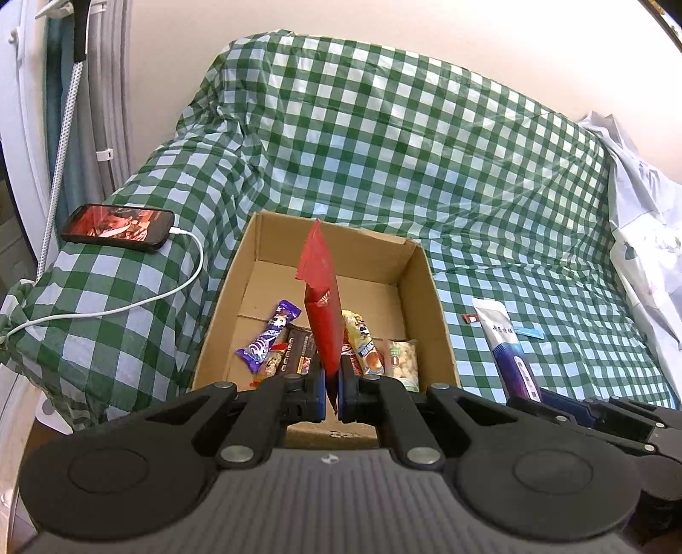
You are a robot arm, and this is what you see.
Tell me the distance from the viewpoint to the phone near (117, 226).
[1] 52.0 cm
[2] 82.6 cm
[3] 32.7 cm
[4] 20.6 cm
3
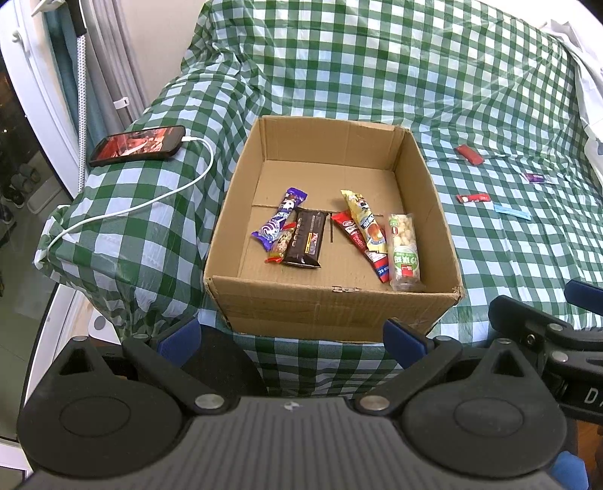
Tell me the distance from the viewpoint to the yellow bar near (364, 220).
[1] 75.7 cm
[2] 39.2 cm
2
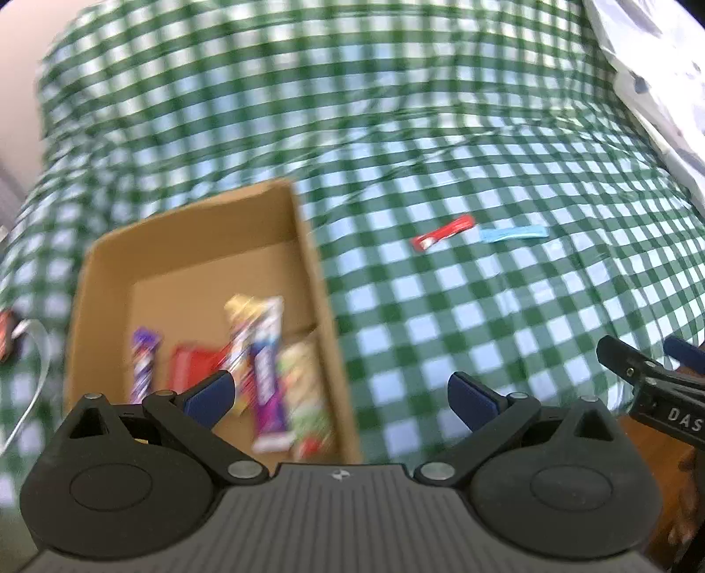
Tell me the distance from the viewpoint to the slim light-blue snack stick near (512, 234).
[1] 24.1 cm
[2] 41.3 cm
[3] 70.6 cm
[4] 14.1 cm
2
